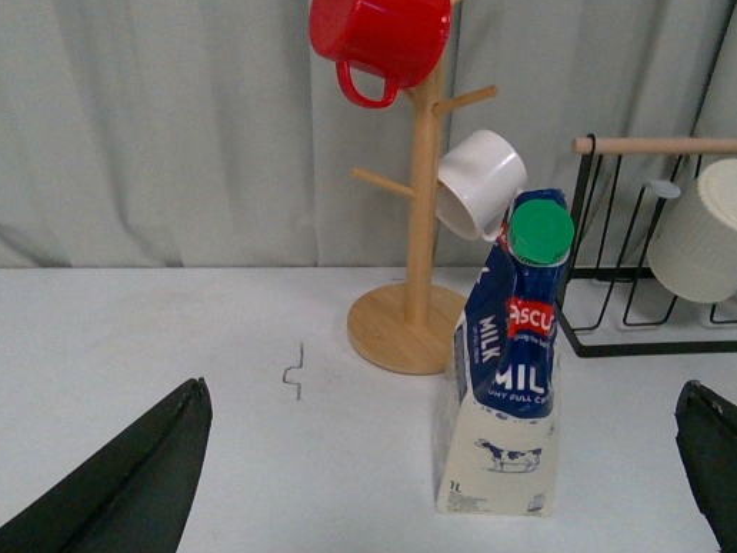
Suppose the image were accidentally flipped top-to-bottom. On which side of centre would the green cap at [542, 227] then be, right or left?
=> right
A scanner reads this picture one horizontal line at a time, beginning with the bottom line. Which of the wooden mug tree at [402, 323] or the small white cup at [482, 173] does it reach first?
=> the wooden mug tree
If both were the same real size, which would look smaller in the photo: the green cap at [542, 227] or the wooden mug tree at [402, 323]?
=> the wooden mug tree
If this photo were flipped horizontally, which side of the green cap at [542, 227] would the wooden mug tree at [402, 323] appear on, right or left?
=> right
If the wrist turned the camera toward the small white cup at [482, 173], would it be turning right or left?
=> right
